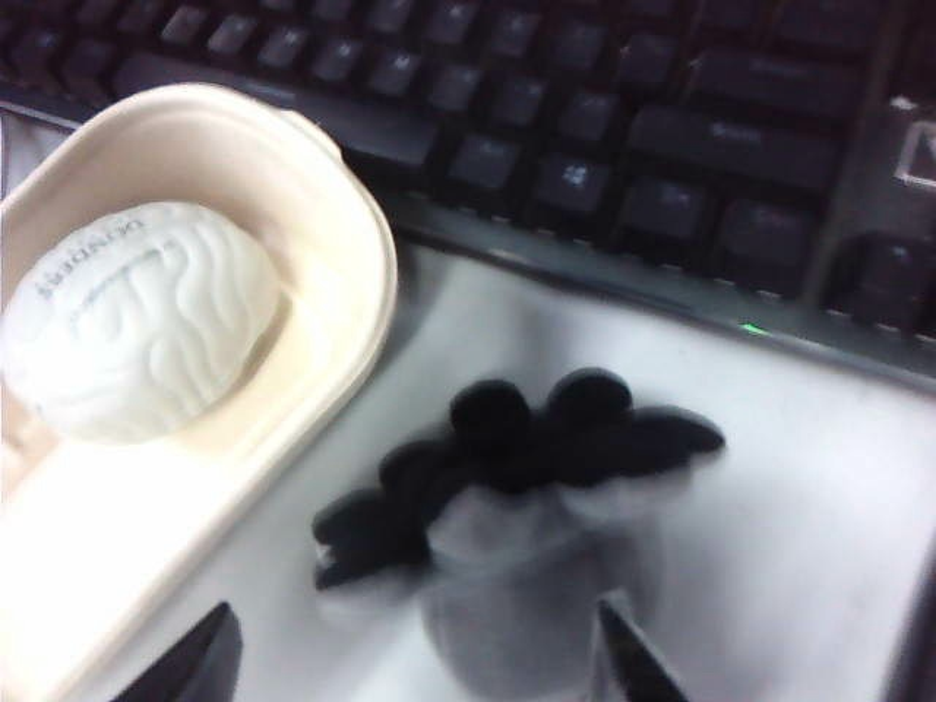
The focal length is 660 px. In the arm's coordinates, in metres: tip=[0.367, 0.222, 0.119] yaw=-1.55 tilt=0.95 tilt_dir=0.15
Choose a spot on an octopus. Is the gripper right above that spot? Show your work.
Octopus: pixel (514, 497)
Where the gripper would land: (458, 610)
Error right in the image: about 0.013 m
Error up in the image: about 0.017 m
Image right, in the arm's axes = (cos(yaw), sin(yaw)) = (cos(-1.55), sin(-1.55)) = (0.021, -1.000)
Image up, in the arm's axes = (-sin(yaw), cos(yaw)) = (1.000, 0.021)
Move = error right * image right + error up * image up = 0.013 * (0.021, -1.000) + 0.017 * (1.000, 0.021) = (0.017, -0.013) m
New position = tip + move = (0.367, 0.222) + (0.017, -0.013) = (0.384, 0.209) m
Length of the move = sqrt(0.017^2 + (-0.013)^2) = 0.021 m
Lined up (within 0.02 m)? 0.021 >= 0.02, so no
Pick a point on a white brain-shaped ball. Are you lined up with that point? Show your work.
White brain-shaped ball: pixel (141, 322)
Where the gripper would land: (458, 610)
Error right in the image: about -0.081 m
Error up in the image: about 0.065 m
Image right, in the arm's axes = (cos(yaw), sin(yaw)) = (cos(-1.55), sin(-1.55)) = (0.021, -1.000)
Image up, in the arm's axes = (-sin(yaw), cos(yaw)) = (1.000, 0.021)
Move = error right * image right + error up * image up = -0.081 * (0.021, -1.000) + 0.065 * (1.000, 0.021) = (0.063, 0.082) m
New position = tip + move = (0.367, 0.222) + (0.063, 0.082) = (0.430, 0.304) m
Length of the move = sqrt(0.063^2 + 0.082^2) = 0.103 m
Lined up (within 0.02 m)? 0.103 >= 0.02, so no
